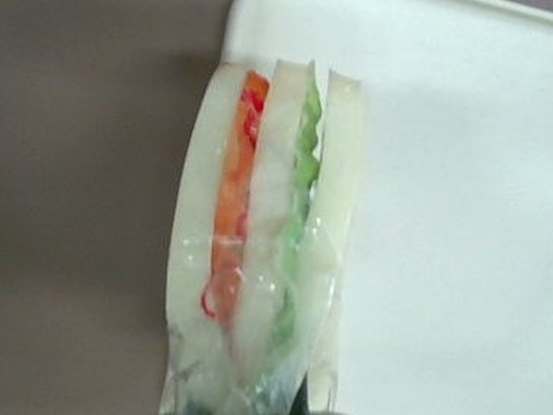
Question: Tell me how far into the scene the spot at pixel (164,161) sits, measured from the camera.
Answer: 27.9 cm.

Question: Between the spot at pixel (24,284) and the spot at pixel (525,84), which is further from where the shot was taken?
Answer: The spot at pixel (24,284).

Question: So how far away from us is the spot at pixel (242,93) in this picture?
Answer: 15.5 cm.

Question: Distance from the spot at pixel (459,136) to the spot at pixel (164,161)?
Answer: 13.9 cm.

Question: From this vantage point, how far off is the spot at pixel (335,62)?
Answer: 25.6 cm.

